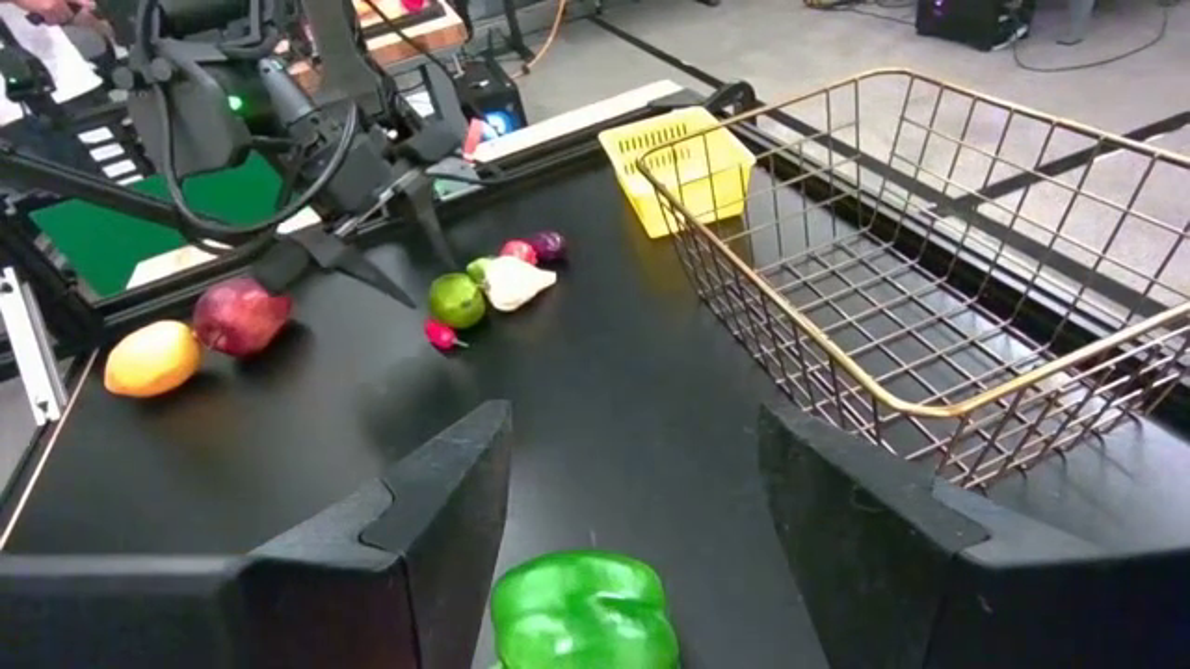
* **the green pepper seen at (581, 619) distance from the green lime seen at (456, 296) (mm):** 313
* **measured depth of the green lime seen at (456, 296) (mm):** 495
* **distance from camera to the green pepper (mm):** 237
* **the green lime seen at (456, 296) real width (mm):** 44
